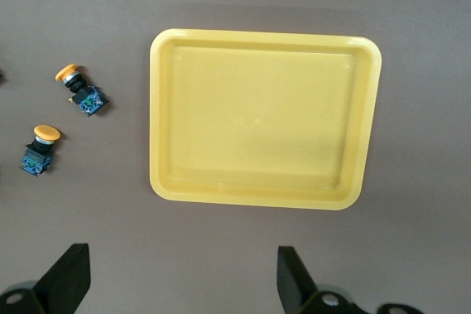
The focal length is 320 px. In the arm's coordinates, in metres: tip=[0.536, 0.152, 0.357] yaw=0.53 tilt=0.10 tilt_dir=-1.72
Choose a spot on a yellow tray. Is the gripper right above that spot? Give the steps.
Yellow tray: at (261, 115)
Spot straight below the gripper: (213, 130)
Offset right in the picture ≈ 0.076 m
Offset up in the picture ≈ 0.024 m
Picture right, in the arm's axes = (cos(yaw), sin(yaw)) = (cos(0.53), sin(0.53)) = (0.863, 0.506)
Picture up, in the arm's axes = (-sin(yaw), cos(yaw)) = (-0.506, 0.863)
Move = offset right × picture right + offset up × picture up = 0.076 × (0.863, 0.506) + 0.024 × (-0.506, 0.863) = (0.053, 0.059) m
New position = tip + move = (0.536, 0.152) + (0.053, 0.059) = (0.589, 0.211) m
Distance to move = √(0.053² + 0.059²) = 0.079 m
Lined up (within 0.02 m)? 0.079 ≥ 0.02, so no
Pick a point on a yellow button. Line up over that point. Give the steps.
Yellow button: at (49, 133)
Spot straight below the gripper: (213, 130)
Offset right in the picture ≈ -0.265 m
Offset up in the picture ≈ -0.003 m
Picture right, in the arm's axes = (cos(yaw), sin(yaw)) = (cos(0.53), sin(0.53)) = (0.863, 0.506)
Picture up, in the arm's axes = (-sin(yaw), cos(yaw)) = (-0.506, 0.863)
Move = offset right × picture right + offset up × picture up = -0.265 × (0.863, 0.506) + (-0.003) × (-0.506, 0.863) = (-0.227, -0.137) m
New position = tip + move = (0.536, 0.152) + (-0.227, -0.137) = (0.309, 0.015) m
Distance to move = √((-0.227)² + (-0.137)²) = 0.265 m
Lined up before the move (within 0.02 m)? 0.265 ≥ 0.02, so no
